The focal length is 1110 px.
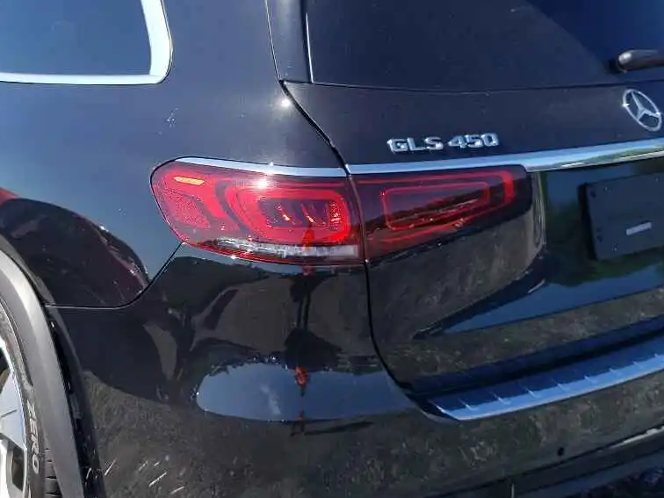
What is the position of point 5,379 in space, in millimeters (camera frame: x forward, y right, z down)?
(2757, -823, 331)

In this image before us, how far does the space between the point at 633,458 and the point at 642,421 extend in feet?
0.40

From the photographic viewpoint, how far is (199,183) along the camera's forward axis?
2.20 metres

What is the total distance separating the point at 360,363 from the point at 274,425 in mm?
205

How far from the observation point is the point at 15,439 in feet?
8.77

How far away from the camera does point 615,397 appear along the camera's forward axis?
2496mm

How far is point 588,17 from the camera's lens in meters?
2.68

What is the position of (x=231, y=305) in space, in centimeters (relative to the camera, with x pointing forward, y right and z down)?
(213, -19, 11)

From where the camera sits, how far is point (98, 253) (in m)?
2.34

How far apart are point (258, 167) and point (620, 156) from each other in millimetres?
863

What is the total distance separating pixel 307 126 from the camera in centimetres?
215

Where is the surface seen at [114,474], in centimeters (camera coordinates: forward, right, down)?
(236, -47, 48)

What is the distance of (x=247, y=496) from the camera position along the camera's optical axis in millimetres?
2172

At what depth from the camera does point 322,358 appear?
213 cm

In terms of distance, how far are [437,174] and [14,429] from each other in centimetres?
124

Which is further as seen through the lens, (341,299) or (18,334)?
(18,334)

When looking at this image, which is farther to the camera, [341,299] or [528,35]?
[528,35]

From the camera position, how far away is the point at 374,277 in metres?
2.15

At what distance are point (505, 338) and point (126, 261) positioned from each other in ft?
2.66

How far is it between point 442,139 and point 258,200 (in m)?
0.40
